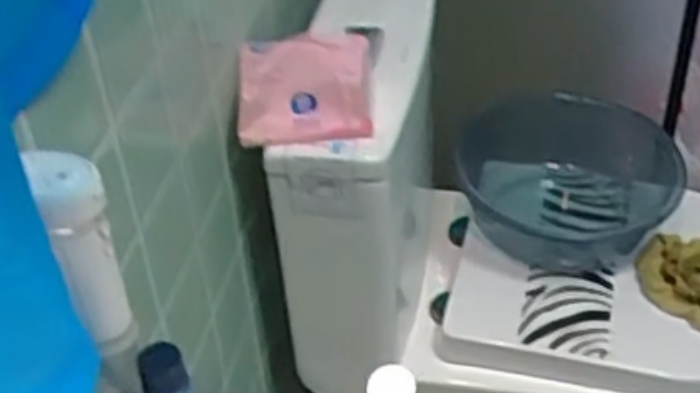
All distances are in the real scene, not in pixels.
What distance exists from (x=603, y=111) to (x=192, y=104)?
594mm

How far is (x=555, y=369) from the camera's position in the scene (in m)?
1.121

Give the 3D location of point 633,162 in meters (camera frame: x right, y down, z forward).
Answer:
(0.371, -0.044, 1.303)

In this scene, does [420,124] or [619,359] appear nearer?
[619,359]

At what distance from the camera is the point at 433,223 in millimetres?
1368

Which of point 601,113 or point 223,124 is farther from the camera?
point 601,113

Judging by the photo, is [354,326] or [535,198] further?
[535,198]

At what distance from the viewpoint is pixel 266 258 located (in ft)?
3.635

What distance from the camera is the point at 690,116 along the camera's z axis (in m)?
2.009

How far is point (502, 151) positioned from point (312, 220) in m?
0.371

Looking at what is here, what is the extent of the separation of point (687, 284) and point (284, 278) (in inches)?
18.10

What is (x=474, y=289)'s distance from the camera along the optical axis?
1.180 m

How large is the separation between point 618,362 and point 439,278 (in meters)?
0.302

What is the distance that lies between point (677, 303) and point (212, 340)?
538mm

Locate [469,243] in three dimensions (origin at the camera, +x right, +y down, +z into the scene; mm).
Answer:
(149, 58, 1233)

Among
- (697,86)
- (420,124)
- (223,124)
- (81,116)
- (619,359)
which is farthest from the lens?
(697,86)

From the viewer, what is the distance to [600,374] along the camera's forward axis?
3.653 feet

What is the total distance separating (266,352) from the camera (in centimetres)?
115.8

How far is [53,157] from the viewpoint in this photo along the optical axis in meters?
0.542

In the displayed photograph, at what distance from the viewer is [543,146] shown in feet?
4.299

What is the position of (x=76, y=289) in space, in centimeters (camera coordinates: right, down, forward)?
(-15.7, 5.4, 57.5)

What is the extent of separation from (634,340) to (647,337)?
1.7 cm

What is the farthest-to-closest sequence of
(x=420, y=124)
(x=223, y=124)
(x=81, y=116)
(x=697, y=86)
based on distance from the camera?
(x=697, y=86) > (x=420, y=124) > (x=223, y=124) > (x=81, y=116)
